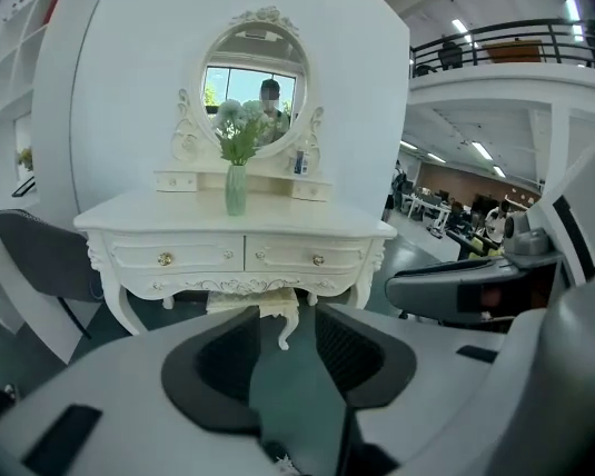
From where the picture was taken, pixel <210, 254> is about 402mm away.
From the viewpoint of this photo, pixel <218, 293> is 588mm away.
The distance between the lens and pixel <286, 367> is 786mm.
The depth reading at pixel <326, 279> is 532mm.
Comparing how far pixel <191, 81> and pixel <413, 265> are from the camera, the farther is pixel <413, 265>.
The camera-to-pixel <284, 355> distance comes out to 841mm.
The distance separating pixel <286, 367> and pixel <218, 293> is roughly 579mm.
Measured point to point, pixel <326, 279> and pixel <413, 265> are 2105mm apart.
